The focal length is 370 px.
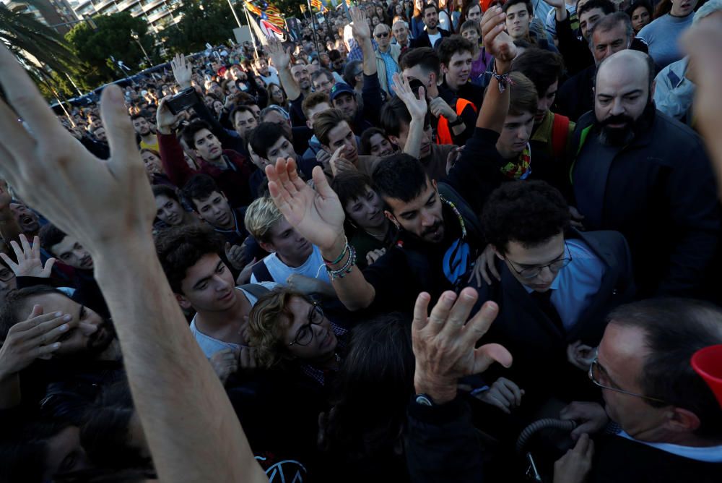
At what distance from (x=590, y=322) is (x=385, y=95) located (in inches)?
220

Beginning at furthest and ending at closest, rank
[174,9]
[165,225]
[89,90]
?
[174,9]
[89,90]
[165,225]

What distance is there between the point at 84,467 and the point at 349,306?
130cm

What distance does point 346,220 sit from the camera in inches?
115

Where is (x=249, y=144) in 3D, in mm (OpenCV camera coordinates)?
(-1270, -1098, 4238)

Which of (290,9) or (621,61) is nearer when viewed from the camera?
(621,61)

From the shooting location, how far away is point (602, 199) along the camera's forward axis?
7.26ft

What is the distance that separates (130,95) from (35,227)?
57.2 ft

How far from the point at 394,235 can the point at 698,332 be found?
1950mm

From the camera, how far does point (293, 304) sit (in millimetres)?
1920

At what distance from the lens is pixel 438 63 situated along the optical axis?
4156 millimetres

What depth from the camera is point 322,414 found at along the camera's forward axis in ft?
5.13

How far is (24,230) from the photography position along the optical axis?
420 cm

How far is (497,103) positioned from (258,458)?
2.33 m

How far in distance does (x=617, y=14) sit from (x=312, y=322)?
3.66m

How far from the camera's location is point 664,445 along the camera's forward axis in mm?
1166

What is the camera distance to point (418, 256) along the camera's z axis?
2.21 metres

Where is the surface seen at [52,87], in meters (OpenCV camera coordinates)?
(-4.14, -2.07, 4.99)

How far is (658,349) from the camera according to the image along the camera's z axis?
1.17 meters

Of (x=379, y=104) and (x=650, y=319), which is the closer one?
(x=650, y=319)

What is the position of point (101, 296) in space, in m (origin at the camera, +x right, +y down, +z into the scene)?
(-2.21, 0.46, 3.16)

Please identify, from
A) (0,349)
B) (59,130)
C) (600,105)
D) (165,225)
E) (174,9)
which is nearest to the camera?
(59,130)
